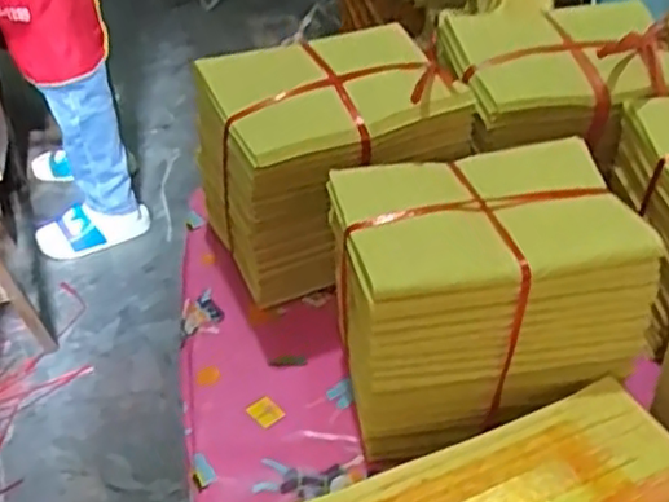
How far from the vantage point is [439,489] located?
1.416 ft

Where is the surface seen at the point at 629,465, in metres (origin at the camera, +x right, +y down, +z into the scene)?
(0.153, 0.111, 0.439)

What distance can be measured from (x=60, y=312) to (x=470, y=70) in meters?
1.277

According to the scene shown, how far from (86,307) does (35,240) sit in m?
0.222

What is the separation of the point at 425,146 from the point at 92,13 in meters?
1.095

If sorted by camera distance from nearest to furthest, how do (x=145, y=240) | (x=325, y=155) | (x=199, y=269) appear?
(x=325, y=155)
(x=199, y=269)
(x=145, y=240)

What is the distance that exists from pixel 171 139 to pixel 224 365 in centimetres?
163.9

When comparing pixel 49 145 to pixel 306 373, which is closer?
pixel 306 373

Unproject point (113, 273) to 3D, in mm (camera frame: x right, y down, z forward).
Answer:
(-456, 47, 1738)

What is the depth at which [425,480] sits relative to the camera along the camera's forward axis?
435 millimetres

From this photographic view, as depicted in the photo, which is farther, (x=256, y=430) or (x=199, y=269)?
(x=199, y=269)

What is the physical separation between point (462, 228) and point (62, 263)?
4.723ft

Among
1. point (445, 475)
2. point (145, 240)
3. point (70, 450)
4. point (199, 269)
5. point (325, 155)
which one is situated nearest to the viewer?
point (445, 475)

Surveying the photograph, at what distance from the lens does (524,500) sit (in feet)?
1.396

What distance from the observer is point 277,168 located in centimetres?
52.4

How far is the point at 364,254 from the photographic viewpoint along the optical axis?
487 millimetres

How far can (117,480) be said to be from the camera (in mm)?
1378

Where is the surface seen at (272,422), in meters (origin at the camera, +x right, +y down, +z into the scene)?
(-0.040, 0.111, 0.548)

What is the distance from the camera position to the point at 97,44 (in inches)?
60.10

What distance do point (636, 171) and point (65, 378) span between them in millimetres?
1204

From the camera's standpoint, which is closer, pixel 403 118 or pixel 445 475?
pixel 445 475

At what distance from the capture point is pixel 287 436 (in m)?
0.546

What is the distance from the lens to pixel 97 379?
1529 millimetres
